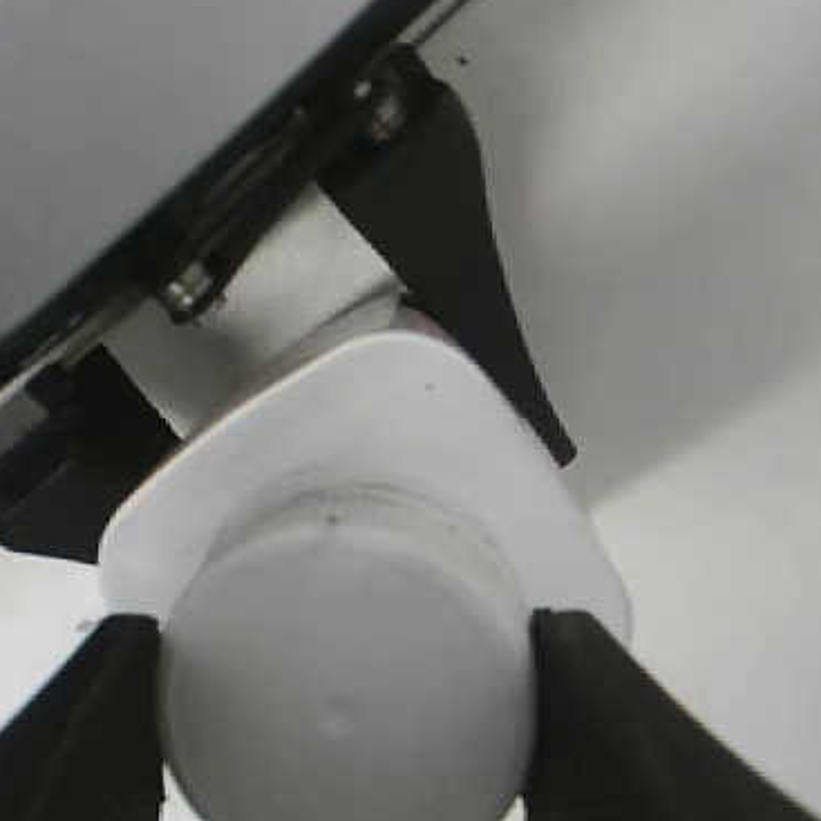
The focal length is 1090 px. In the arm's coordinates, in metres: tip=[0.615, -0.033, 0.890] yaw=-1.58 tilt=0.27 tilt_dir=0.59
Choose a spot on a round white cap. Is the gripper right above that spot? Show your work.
Round white cap: pixel (343, 696)
Going straight down, the gripper lands at: (348, 696)
Offset right in the picture ≈ 0.002 m
Offset up in the picture ≈ 0.006 m
Picture right, in the arm's axes = (cos(yaw), sin(yaw)) = (cos(-1.58), sin(-1.58)) = (-0.009, -1.000)
Picture up, in the arm's axes = (-sin(yaw), cos(yaw)) = (1.000, -0.009)
Move = offset right × picture right + offset up × picture up = 0.002 × (-0.009, -1.000) + 0.006 × (1.000, -0.009) = (0.006, -0.002) m
Target = tip + move = (0.615, -0.033) + (0.006, -0.002) = (0.621, -0.035) m
Distance to move = √(0.006² + (-0.002)²) = 0.006 m
Lined up (within 0.02 m)? 0.006 < 0.02, so yes
